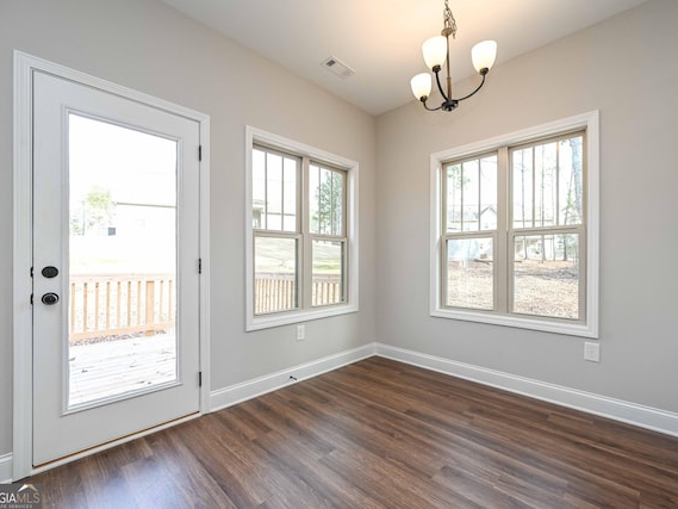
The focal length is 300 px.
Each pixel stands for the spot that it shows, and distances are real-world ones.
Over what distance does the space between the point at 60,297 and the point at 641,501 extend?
10.8ft

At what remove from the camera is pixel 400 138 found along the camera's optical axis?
3.63 m

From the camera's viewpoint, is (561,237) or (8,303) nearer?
(8,303)

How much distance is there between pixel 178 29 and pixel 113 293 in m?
1.97

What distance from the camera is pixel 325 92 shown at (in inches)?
131

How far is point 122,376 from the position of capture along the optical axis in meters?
2.05

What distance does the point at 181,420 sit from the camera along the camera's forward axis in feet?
7.48

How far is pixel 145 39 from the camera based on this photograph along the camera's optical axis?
84.7 inches

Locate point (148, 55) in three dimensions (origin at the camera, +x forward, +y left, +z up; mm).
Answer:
(2164, 1328, 1390)

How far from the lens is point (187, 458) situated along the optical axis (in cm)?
187

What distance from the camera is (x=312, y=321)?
3212mm

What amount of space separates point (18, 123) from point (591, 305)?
3.95m

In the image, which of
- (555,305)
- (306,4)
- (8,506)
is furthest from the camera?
(555,305)

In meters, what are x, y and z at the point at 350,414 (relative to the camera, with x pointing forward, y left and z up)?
(2.38, -0.10, -1.25)

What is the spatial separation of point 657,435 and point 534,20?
10.2ft

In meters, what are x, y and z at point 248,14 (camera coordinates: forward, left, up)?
(2.32, 0.68, 1.81)

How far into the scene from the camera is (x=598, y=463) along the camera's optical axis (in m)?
1.75

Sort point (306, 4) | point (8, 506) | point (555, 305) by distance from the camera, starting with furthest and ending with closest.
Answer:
point (555, 305) → point (306, 4) → point (8, 506)

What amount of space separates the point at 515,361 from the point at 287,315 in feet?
7.13

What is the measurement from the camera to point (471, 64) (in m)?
2.85

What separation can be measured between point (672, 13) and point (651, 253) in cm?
165

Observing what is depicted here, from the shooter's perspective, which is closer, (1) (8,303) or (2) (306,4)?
(1) (8,303)
